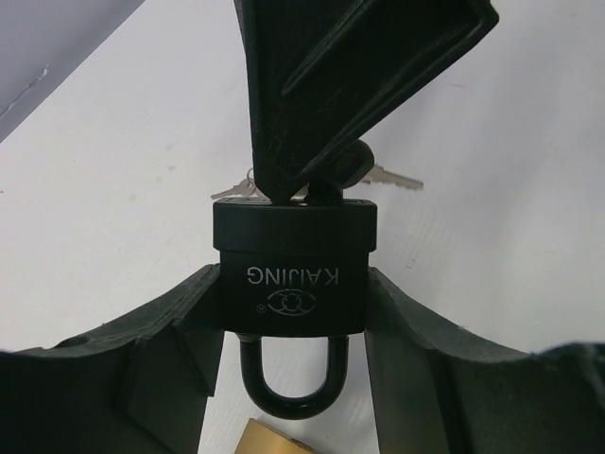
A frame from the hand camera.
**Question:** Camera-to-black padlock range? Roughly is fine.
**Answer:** Roughly 122 mm.

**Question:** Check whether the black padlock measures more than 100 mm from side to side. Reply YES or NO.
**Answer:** NO

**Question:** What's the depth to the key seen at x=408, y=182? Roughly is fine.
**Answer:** Looks like 297 mm.

